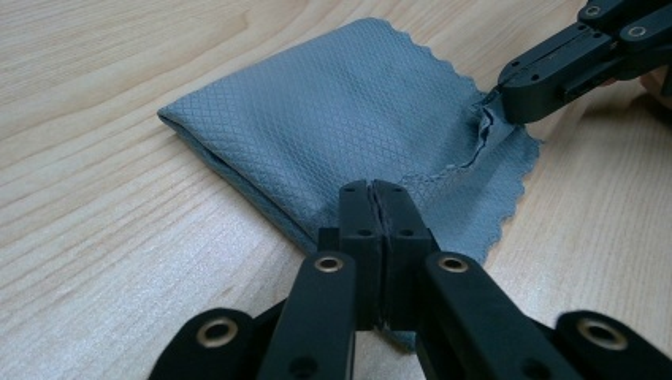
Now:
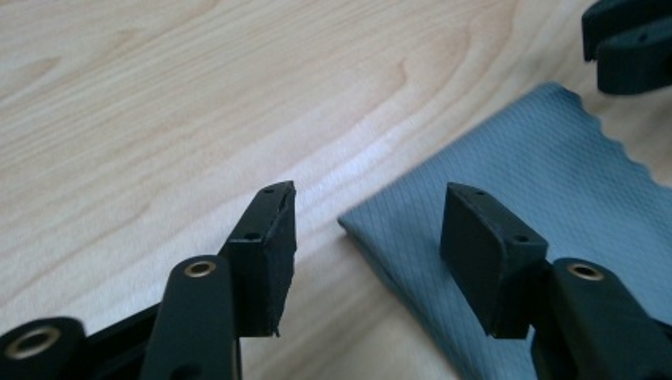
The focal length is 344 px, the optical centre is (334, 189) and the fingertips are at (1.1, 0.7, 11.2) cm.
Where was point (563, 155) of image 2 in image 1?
[379, 56]
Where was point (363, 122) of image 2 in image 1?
[203, 56]
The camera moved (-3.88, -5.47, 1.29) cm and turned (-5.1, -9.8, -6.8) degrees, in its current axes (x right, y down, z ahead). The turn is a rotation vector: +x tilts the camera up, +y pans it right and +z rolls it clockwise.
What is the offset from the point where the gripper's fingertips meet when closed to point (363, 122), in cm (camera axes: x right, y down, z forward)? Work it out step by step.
Same point in image 1: (203, 56)
Lens distortion: small
With the camera's turn undone = (203, 56) rotated by (5.1, 9.8, 6.8) degrees = (281, 15)
Parallax in y = 15 - 122 = -107 px
Pixels from centre = 15 - 189 = -174 px
Depth = (focal length · move down - pixels from centre · move ahead) / parallax = (344 · (-5.47) - (-174) · 1.29) / (-107) = (-1881.68 - (-224.46)) / (-107) = -1657.22 / (-107) = 15.5 cm
Right of the camera = (x - centre x) · depth / focal length = (363 - 334) · 15.5 / 344 = 1.3 cm
Down from the camera = (y - centre y) · depth / focal length = (122 - 189) · 15.5 / 344 = -3.0 cm
Offset = (right, down, depth) - fingertips = (1.3, -3.0, 15.5) - (1.1, 0.7, 11.2) = (0.2, -3.7, 4.3) cm
If I closed now, would that point be between the fingertips? no
